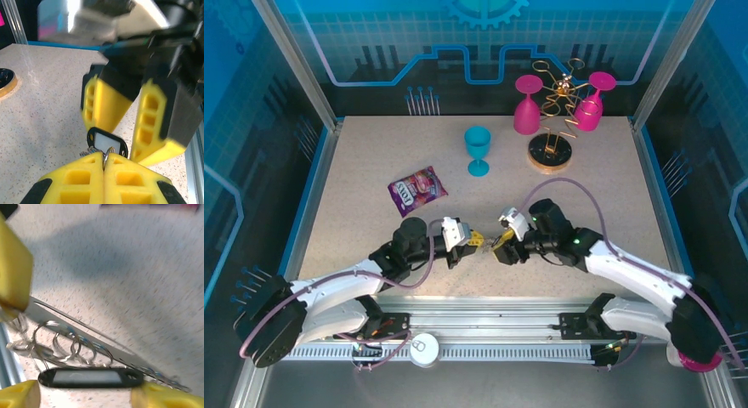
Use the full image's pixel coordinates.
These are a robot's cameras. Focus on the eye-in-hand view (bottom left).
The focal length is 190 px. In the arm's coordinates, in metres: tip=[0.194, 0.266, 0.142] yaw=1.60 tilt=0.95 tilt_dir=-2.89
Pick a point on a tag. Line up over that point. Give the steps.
Tag: at (90, 378)
Spot straight below the gripper: (85, 389)
Gap right in the picture ≈ 0.007 m
Gap up in the picture ≈ 0.003 m
Picture right, in the arm's axes = (cos(yaw), sin(yaw)) = (cos(1.60), sin(1.60)) = (-0.029, 1.000)
Picture up, in the arm's axes = (-sin(yaw), cos(yaw)) = (-1.000, -0.029)
Move = gap right · picture right + gap up · picture up = 0.007 · (-0.029, 1.000) + 0.003 · (-1.000, -0.029) = (-0.003, 0.007) m
Goal = tip + move = (0.194, 0.266) + (-0.003, 0.007) = (0.191, 0.273) m
Distance to move = √((-0.003)² + 0.007²) = 0.008 m
Lined up already (within 0.02 m)? 0.008 < 0.02, so yes
